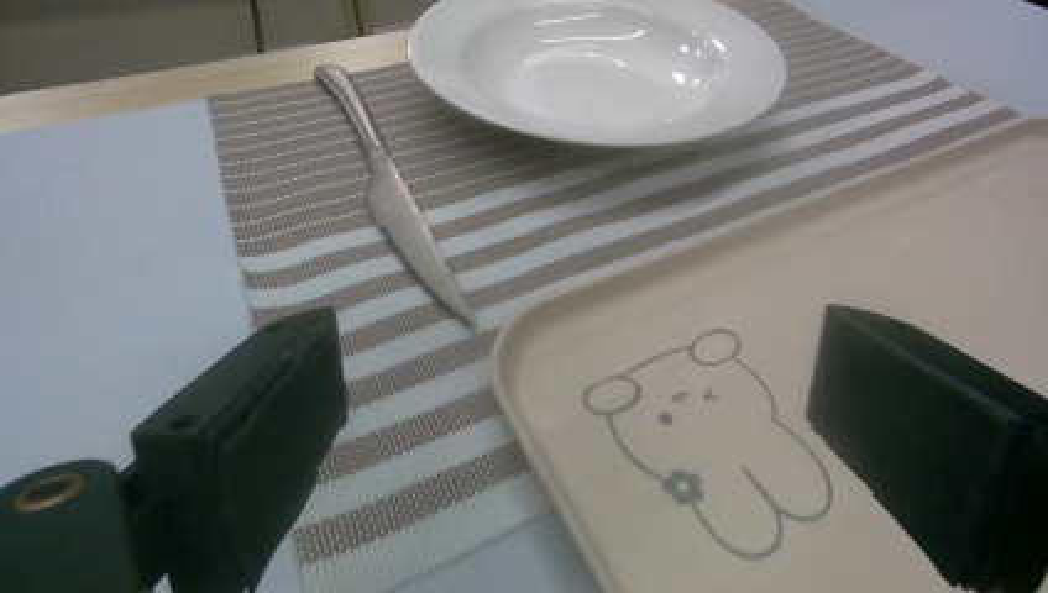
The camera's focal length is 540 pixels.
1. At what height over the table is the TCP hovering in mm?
76 millimetres
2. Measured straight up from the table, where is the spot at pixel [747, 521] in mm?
0 millimetres
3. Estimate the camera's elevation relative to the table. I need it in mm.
166 millimetres
